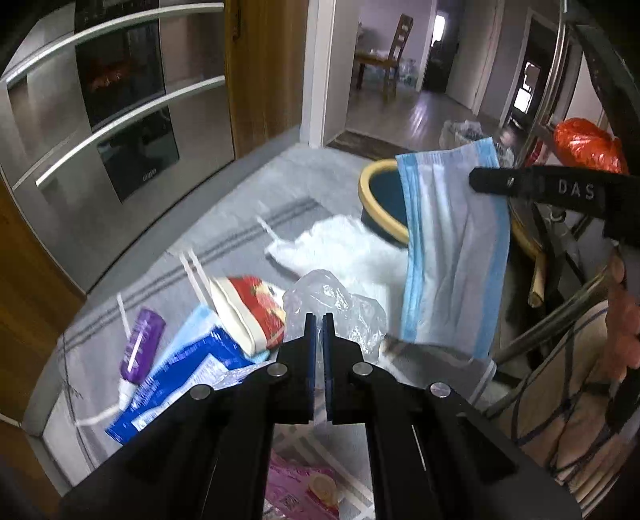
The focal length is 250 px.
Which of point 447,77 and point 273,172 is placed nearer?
point 273,172

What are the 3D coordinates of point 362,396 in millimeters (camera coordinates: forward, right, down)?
(66, 14, 41)

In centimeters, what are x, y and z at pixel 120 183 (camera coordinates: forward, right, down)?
(38.6, -42.2, -17.0)

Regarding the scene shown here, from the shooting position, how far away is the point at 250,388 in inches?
2.53

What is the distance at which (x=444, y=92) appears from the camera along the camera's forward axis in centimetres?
293.5

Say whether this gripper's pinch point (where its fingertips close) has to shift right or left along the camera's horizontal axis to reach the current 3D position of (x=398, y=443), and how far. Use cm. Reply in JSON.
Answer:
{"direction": "right", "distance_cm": 1.9}

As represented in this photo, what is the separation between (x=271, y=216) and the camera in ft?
1.241

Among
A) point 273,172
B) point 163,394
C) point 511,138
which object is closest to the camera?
point 163,394

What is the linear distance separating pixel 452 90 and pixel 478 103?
67.5cm

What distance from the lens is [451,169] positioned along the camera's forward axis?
163 millimetres

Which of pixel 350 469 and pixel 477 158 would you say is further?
pixel 350 469

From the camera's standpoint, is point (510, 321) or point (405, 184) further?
point (510, 321)

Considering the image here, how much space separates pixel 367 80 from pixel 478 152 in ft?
10.164

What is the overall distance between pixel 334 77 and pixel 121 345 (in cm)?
110.3

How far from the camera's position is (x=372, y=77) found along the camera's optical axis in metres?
2.339

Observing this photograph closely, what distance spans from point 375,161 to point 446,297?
0.940 meters

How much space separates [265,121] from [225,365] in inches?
32.62

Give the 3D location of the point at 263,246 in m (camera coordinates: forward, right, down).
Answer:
(0.341, -0.074, -0.022)

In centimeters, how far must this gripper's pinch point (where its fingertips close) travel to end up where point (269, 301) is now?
14.3

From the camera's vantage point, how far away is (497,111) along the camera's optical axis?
2215mm

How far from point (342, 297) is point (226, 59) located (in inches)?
27.17

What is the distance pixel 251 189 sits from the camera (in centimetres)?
80.3

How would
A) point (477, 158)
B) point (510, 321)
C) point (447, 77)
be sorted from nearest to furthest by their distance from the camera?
1. point (477, 158)
2. point (510, 321)
3. point (447, 77)

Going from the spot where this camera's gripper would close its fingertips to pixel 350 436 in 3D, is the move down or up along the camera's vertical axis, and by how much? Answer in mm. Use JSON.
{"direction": "down", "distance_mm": 140}

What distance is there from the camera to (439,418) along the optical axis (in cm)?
4.9

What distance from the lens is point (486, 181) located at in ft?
0.422

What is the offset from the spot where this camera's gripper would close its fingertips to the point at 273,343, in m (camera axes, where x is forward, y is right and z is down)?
(0.099, -0.041, 0.045)
